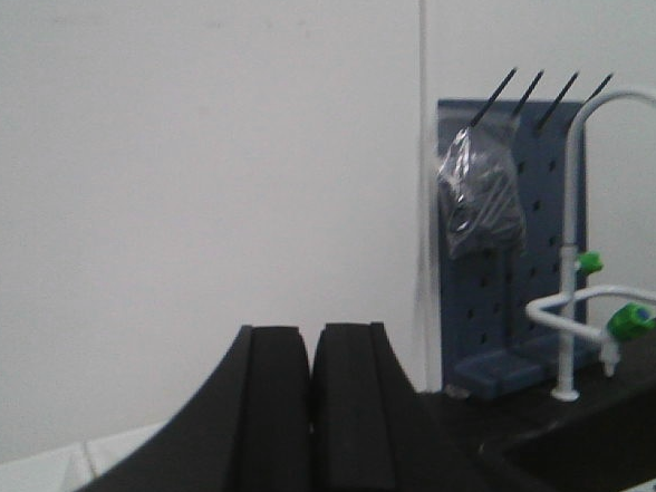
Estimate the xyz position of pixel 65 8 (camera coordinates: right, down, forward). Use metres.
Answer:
(-0.317, -0.287, 0.643)

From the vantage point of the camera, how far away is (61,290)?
27.01 inches

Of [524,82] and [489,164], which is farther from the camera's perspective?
[524,82]

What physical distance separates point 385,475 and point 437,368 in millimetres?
1000

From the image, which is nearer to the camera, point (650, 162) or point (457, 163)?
point (457, 163)

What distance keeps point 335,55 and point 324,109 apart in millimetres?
87

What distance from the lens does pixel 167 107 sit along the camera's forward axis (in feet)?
2.37

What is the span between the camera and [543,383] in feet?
3.48

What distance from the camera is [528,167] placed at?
107.1 cm

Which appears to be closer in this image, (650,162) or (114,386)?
(114,386)

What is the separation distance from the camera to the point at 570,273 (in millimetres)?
961

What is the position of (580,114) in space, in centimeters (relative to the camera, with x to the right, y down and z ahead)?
(40.8, -21.4, 90.0)

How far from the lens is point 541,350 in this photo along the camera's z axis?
1.09 meters

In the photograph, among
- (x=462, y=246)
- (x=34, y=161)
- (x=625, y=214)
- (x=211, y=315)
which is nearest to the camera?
(x=34, y=161)

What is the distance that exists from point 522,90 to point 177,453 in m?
1.12

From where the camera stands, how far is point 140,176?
71.7cm

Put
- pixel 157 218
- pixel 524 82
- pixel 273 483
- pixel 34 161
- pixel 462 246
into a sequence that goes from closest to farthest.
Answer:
1. pixel 273 483
2. pixel 34 161
3. pixel 157 218
4. pixel 462 246
5. pixel 524 82

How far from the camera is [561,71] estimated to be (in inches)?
44.24

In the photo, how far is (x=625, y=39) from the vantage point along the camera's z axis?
48.14 inches

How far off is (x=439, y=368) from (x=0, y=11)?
2.869 ft

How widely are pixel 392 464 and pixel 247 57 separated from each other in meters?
0.77

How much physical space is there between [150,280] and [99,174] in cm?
15.6

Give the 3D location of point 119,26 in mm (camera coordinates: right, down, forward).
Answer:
(-264, -279, 678)
